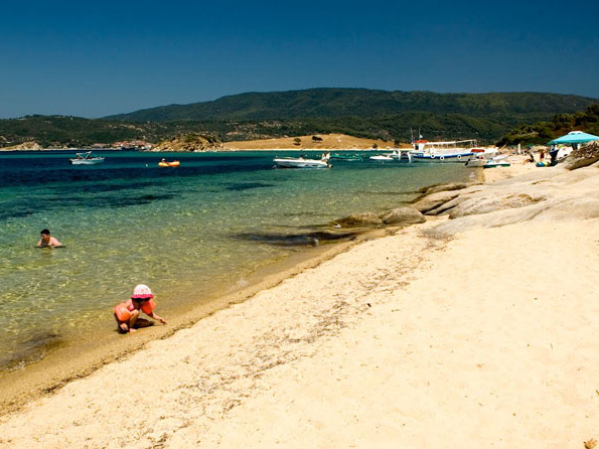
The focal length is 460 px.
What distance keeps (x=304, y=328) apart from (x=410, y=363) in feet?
8.56

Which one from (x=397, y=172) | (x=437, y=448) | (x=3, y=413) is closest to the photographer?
(x=437, y=448)

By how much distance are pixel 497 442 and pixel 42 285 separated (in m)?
12.9

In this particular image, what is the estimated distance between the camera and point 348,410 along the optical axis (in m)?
5.83

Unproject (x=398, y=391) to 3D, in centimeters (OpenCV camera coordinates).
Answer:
(129, 219, 615)

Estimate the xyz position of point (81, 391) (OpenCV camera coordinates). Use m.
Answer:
(-3.49, 2.66, 7.32)

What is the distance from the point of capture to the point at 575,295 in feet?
28.5

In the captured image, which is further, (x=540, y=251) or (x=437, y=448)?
(x=540, y=251)

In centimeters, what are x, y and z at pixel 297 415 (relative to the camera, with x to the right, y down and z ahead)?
(-3, 239, 582)

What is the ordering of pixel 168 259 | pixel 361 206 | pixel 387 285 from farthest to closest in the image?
pixel 361 206 > pixel 168 259 > pixel 387 285

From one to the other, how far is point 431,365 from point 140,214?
77.5 feet

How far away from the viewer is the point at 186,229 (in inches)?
881

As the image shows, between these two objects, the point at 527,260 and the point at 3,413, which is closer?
the point at 3,413

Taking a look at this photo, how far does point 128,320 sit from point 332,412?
6074 mm

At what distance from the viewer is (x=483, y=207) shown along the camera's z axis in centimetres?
1990

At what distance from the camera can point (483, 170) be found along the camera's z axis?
199 feet

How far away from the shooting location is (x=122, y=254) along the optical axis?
17.2 m

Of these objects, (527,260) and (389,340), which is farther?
(527,260)

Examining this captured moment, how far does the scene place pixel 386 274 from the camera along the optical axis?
12.3 m

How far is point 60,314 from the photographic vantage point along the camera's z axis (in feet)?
37.0

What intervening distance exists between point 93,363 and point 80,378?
22.9 inches

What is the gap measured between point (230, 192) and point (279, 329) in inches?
1260

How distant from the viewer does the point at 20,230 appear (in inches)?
883
